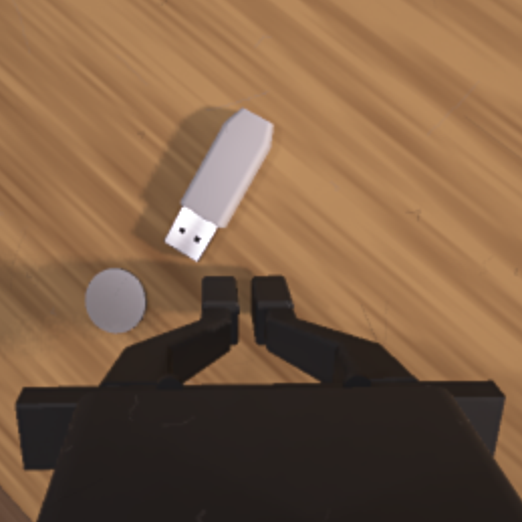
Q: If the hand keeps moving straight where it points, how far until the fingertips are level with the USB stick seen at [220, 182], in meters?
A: 0.011 m
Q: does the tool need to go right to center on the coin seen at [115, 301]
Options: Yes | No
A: No
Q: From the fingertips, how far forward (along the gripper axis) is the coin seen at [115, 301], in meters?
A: 0.012 m
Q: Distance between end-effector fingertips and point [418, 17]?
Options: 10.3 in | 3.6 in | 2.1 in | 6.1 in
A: 3.6 in
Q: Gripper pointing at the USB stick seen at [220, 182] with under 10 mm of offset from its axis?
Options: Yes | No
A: No
